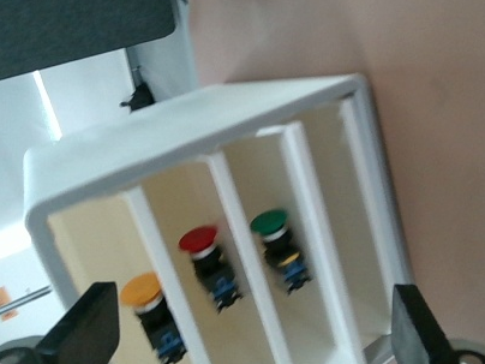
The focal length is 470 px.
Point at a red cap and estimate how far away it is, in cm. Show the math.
Pixel: (197, 239)
Endpoints: (178, 246), (216, 233)
Apparent size = √((216 - 178)² + (246 - 233)²) = 40 px
Real size ≈ 3.7 cm
Depth = focal length × real size / apparent size = 470 × 3.7 / 40 = 43.5 cm
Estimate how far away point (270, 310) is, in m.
0.392
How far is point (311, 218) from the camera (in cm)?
40.8
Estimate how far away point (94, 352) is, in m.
0.131
